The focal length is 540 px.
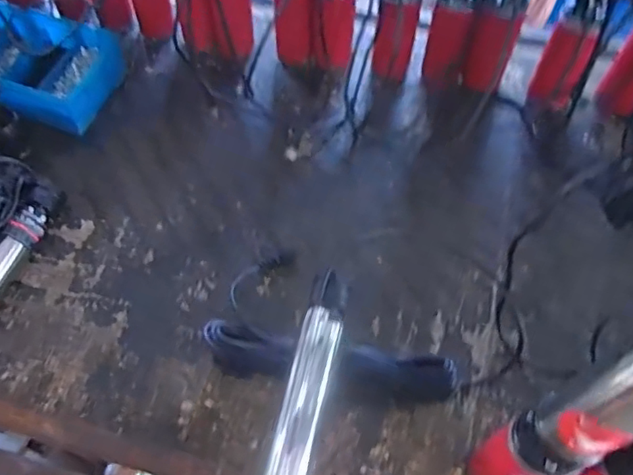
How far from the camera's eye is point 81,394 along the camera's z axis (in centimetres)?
72.8

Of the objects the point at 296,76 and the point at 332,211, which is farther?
the point at 296,76

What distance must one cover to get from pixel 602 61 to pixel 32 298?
1075 millimetres

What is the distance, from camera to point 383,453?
0.701 meters

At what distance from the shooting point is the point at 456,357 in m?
0.784

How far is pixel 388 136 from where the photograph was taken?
1046 millimetres

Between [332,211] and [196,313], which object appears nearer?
[196,313]

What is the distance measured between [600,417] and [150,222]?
721 mm

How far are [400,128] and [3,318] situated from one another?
0.755 m

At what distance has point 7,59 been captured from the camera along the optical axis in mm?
1072

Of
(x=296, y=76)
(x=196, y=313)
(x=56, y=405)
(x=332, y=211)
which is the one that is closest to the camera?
(x=56, y=405)

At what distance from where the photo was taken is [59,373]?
0.746 metres

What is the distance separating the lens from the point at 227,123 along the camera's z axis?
104.1 centimetres

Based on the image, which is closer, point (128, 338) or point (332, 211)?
point (128, 338)

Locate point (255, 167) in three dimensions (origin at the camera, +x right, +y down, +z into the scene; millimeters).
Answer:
(-113, -123, 983)

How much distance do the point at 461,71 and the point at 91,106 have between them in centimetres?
68.2

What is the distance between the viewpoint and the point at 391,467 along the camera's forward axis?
0.692 m

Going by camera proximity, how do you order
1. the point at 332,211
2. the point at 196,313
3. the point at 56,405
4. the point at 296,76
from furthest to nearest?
the point at 296,76 → the point at 332,211 → the point at 196,313 → the point at 56,405

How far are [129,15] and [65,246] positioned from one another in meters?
0.523

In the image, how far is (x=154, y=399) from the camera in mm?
729

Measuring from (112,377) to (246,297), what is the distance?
0.767 feet

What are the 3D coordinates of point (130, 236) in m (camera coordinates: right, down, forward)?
(-0.318, -0.001, 0.896)

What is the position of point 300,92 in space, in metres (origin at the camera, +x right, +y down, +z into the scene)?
(-0.035, -0.280, 1.102)
